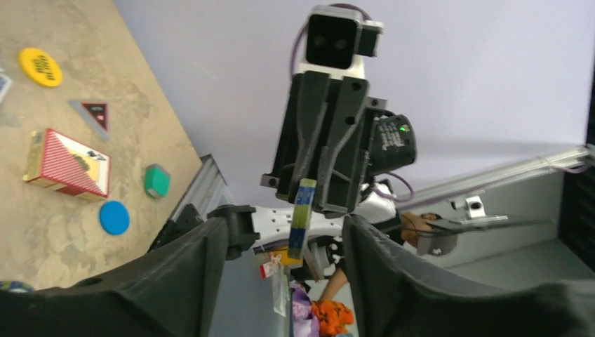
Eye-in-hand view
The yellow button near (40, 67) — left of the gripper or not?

yes

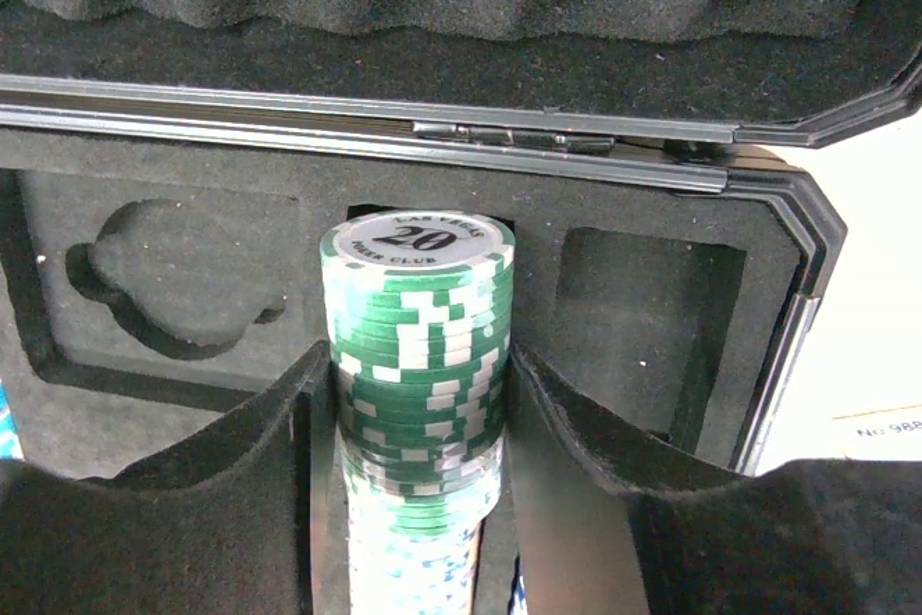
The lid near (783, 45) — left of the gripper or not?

no

